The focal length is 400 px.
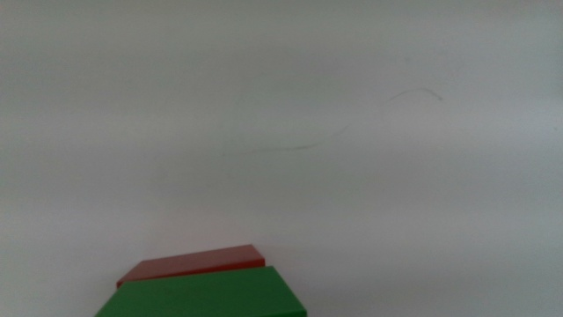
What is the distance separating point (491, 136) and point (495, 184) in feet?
0.069

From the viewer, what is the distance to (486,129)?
6.77 inches

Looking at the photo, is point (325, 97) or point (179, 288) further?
point (325, 97)

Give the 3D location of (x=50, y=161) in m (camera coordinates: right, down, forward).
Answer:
(-0.108, 0.000, 0.183)

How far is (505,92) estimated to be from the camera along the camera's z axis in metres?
0.170

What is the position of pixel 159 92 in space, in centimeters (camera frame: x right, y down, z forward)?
(-5.6, -3.0, 17.8)

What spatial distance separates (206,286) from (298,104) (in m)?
0.085

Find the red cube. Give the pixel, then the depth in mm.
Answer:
(194, 263), 166 mm

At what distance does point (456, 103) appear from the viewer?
0.172 m

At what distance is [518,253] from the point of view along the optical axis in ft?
0.587

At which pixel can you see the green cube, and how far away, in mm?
[207,295], 130 mm

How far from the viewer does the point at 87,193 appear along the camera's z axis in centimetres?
18.4

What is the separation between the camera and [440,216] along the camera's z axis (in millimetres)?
178

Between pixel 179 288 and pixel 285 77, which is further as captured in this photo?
pixel 285 77

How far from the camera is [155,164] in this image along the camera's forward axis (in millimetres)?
181

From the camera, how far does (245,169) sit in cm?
17.9

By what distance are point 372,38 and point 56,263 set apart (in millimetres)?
177

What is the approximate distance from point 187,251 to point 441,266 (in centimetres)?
11.6
